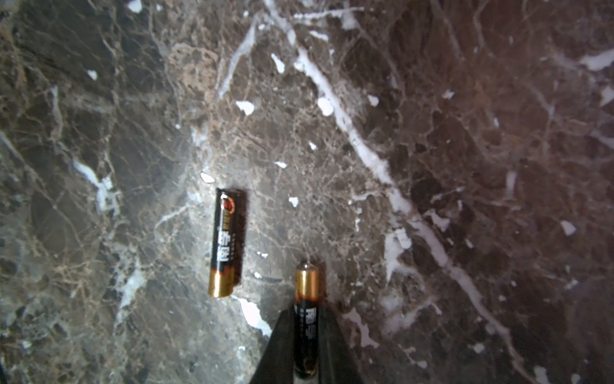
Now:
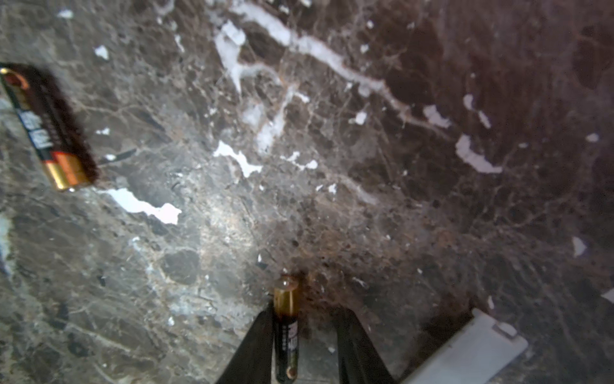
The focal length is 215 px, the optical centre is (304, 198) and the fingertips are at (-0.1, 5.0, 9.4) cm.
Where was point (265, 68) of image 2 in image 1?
[416, 274]
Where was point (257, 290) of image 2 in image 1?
out of view
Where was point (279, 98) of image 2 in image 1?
[418, 300]
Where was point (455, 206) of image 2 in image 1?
out of view
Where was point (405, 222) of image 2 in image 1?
out of view
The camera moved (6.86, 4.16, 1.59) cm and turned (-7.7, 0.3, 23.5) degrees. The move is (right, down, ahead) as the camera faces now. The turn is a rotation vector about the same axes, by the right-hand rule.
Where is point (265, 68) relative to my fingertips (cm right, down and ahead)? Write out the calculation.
Match in image 1: (416, 274)
Lens distortion: small
Corrected for the turn = (416, 274) rotated by (7.7, -0.3, -23.5) degrees = (427, 195)
Parallax in x = 427 - 265 = 162 px
Pixels from centre = 427 - 304 = 123 px
Depth = (focal length * move right - pixels from centre * move ahead) / parallax = (215 * 6.86 - 123 * 1.59) / 162 = (1474.9 - 195.57) / 162 = 1279.33 / 162 = 7.9 cm
Right of the camera ≈ -1.4 cm
Down from the camera ≈ -4.4 cm
From the fingertips = (right, down, depth) - fingertips = (-1.4, -4.4, 7.9) - (-0.1, 5.0, 9.4) = (-1.3, -9.4, -1.5) cm
If I closed now, would that point be between the fingertips? no
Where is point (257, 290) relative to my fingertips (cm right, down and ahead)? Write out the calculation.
Match in image 1: out of view, so can't triangulate
Estimated depth ≈ 9.6 cm
Right of the camera ≈ -2.1 cm
Down from the camera ≈ 3.8 cm
From the fingertips = (right, down, depth) - fingertips = (-2.1, 3.8, 9.6) - (-0.1, 5.0, 9.4) = (-2.0, -1.2, 0.2) cm
If I closed now, would that point be between the fingertips? maybe
